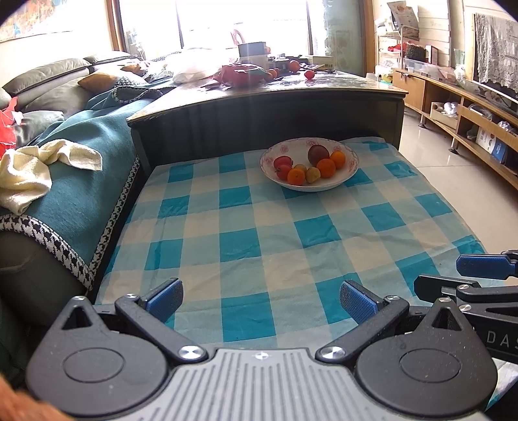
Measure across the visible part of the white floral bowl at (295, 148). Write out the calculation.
Actual size ≈ 17.5 cm
Opposite edges: (259, 164), (358, 164)
Apparent size = 358 - 259 = 99 px
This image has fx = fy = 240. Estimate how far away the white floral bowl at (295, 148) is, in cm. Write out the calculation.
Depth = focal length · actual size / apparent size = 240 · 17.5 / 99 = 42.4 cm
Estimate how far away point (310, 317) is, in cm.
23.6
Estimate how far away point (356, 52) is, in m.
2.136
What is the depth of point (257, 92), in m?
0.412
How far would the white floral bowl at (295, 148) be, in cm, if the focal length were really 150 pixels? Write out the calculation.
Depth = focal length · actual size / apparent size = 150 · 17.5 / 99 = 26.5 cm
